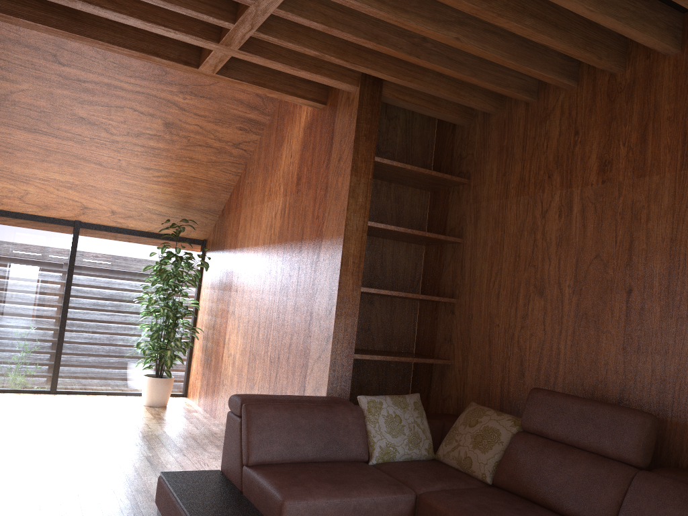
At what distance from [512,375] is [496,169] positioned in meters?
1.21

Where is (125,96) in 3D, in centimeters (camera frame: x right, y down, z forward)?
(-165, -120, 432)

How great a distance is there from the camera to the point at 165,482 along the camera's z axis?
2664 millimetres

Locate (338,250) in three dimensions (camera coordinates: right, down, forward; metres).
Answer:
(-0.09, -0.06, 3.36)

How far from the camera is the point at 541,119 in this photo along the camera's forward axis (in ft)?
10.7

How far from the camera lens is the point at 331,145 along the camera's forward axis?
363 centimetres

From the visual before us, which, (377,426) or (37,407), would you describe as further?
(37,407)

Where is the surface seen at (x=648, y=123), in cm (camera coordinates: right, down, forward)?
(133, -62, 269)

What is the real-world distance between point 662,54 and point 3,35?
3806mm

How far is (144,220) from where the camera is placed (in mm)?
5541

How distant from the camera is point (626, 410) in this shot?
2.37 meters

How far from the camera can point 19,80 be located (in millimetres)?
4073

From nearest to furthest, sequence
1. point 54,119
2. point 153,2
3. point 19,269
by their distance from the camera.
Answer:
point 153,2 → point 54,119 → point 19,269

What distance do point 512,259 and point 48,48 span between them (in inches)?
128

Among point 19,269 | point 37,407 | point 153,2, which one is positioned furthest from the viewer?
point 19,269

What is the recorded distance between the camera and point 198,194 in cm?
536

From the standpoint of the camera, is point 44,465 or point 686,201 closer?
point 686,201

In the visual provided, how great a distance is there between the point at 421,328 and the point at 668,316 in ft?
5.76

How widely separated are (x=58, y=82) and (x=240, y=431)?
114 inches

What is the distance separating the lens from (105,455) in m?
3.58

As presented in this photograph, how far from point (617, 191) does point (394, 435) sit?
5.18 feet

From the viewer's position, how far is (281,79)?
3.64 m
